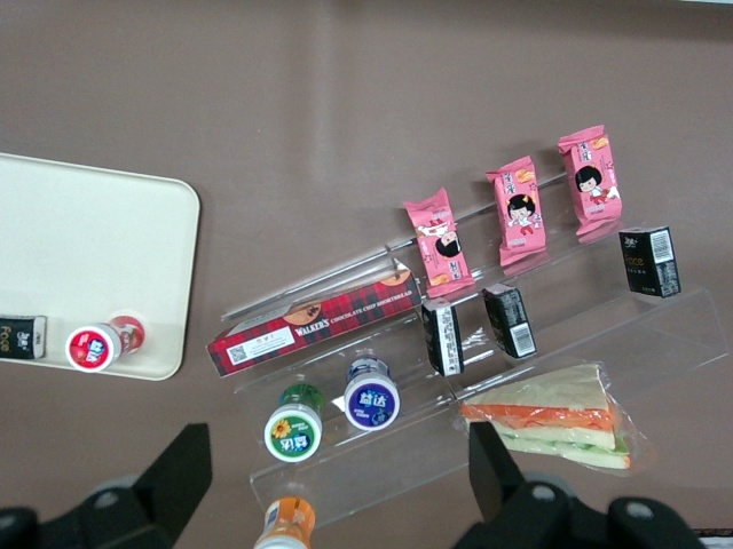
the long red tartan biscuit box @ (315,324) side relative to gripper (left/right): left
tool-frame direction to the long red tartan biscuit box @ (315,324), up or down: down
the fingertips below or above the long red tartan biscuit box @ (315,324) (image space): below
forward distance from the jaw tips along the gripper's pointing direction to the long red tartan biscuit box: 32.5 cm
